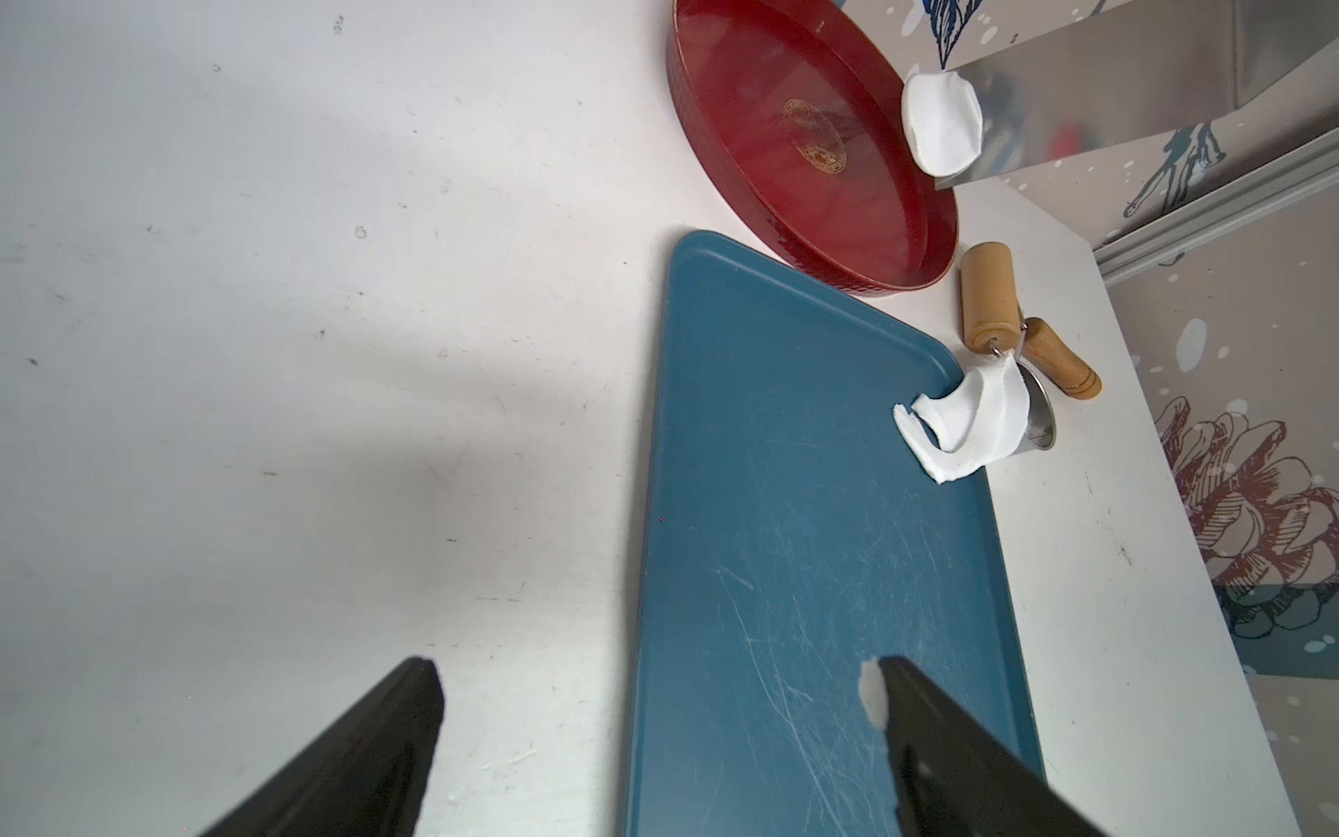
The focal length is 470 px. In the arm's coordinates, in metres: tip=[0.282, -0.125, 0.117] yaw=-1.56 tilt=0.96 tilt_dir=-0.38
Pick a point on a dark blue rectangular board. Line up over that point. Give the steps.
Dark blue rectangular board: pixel (820, 562)
Spot straight below the gripper: (530, 648)
Offset right in the image ≈ 0.149 m
Offset up in the image ≈ 0.034 m
Image right, in the arm's axes = (cos(yaw), sin(yaw)) = (cos(-1.56), sin(-1.56)) = (0.011, -1.000)
Image up, in the arm's axes = (-sin(yaw), cos(yaw)) = (1.000, 0.011)
Move = offset right × image right + offset up × image up = 0.149 × (0.011, -1.000) + 0.034 × (1.000, 0.011) = (0.036, -0.149) m
Goal = tip + move = (0.282, -0.125) + (0.036, -0.149) = (0.318, -0.274) m
Distance to move = √(0.036² + (-0.149)²) = 0.153 m
Lined up before the move (within 0.02 m)? 0.153 ≥ 0.02, so no
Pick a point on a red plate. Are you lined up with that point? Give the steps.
Red plate: pixel (783, 85)
Spot straight below the gripper: (530, 648)
Offset right in the image ≈ 0.173 m
Offset up in the image ≈ 0.404 m
Image right, in the arm's axes = (cos(yaw), sin(yaw)) = (cos(-1.56), sin(-1.56)) = (0.011, -1.000)
Image up, in the arm's axes = (-sin(yaw), cos(yaw)) = (1.000, 0.011)
Move = offset right × image right + offset up × image up = 0.173 × (0.011, -1.000) + 0.404 × (1.000, 0.011) = (0.406, -0.169) m
Goal = tip + move = (0.282, -0.125) + (0.406, -0.169) = (0.688, -0.294) m
Distance to move = √(0.406² + (-0.169)²) = 0.440 m
Lined up (within 0.02 m)? 0.440 ≥ 0.02, so no
